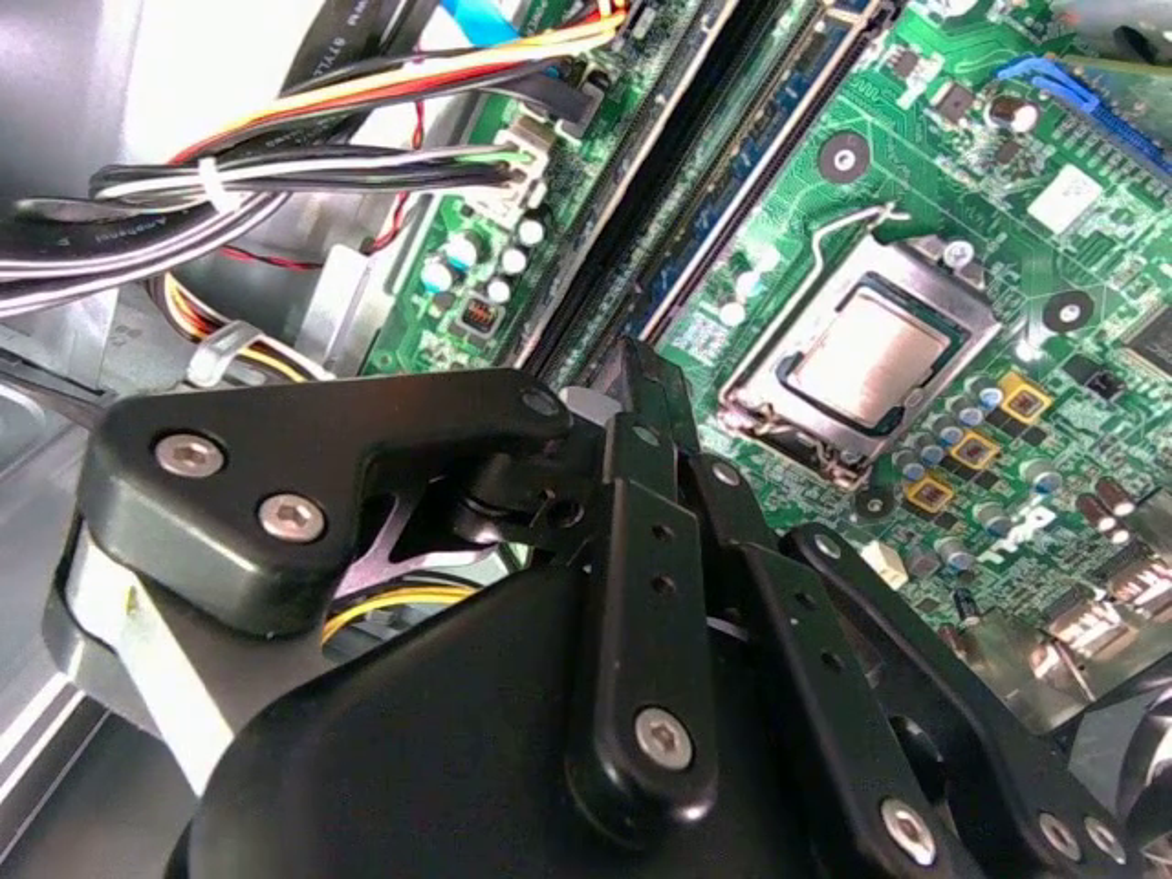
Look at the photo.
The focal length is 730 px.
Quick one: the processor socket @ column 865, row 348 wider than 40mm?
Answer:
yep
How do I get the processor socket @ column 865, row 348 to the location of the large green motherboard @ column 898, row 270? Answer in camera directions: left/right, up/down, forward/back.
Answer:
right 4mm; up 18mm; back 11mm
